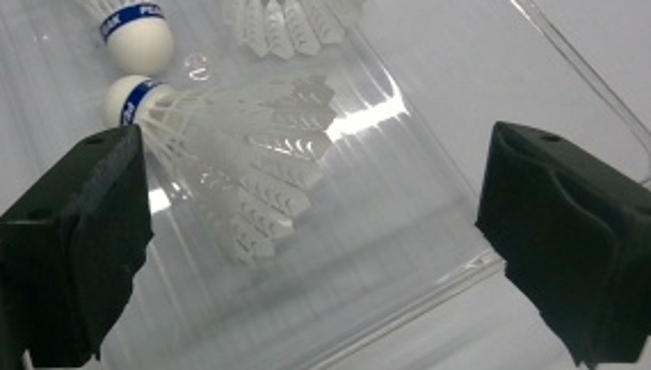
Query: Which of these two is further from the camera: the tray at (437, 245), the point at (142, 291)?
Result: tray at (437, 245)
Query: distance from the point at (213, 275) to the point at (471, 286)? (in cm) Roughly is fine. Leave out the unit.
Result: 10
Query: Next, the distance between the point at (549, 163) and the point at (311, 307). (in cm) Roughly is fine. Leave out the unit.
Result: 11
Query: In terms of distance to the camera, which is greater: the point at (549, 163) or the point at (471, 286)?
Result: point at (471, 286)
Query: distance camera the point at (419, 307)
(in cm) Roughly is fine. Leave out the unit.
Result: 18
